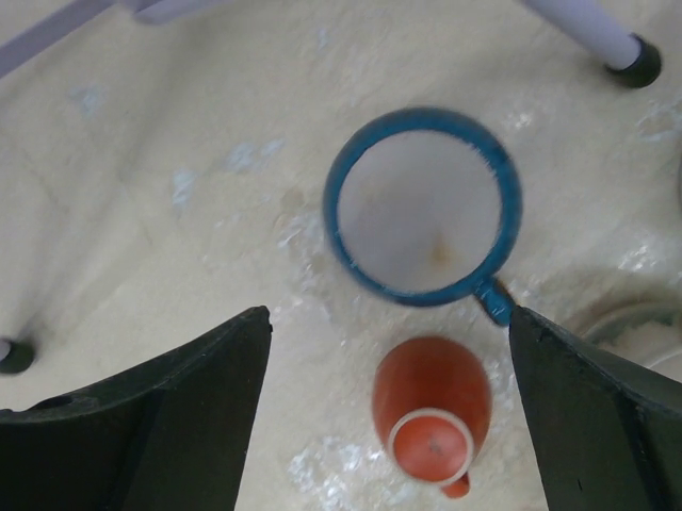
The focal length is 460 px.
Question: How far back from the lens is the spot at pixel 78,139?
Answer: Estimated at 0.268 m.

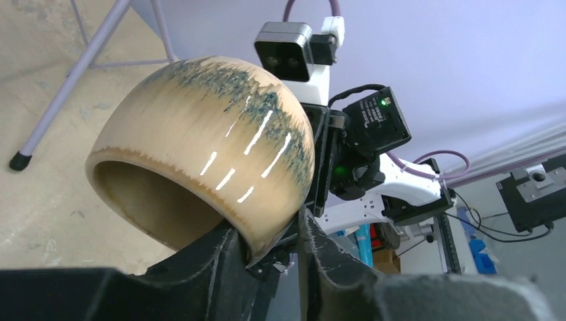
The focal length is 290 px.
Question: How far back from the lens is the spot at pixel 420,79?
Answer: Estimated at 0.717 m.

